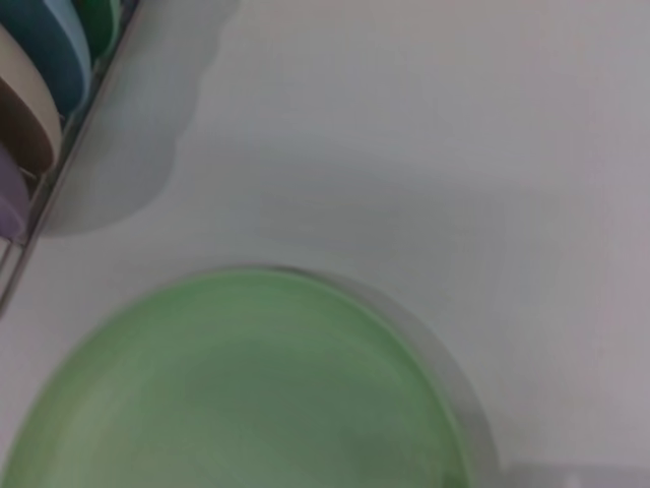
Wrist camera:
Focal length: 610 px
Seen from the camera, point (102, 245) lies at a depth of 32 centimeters.
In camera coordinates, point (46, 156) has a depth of 30 centimeters.
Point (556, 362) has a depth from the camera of 24 centimeters.
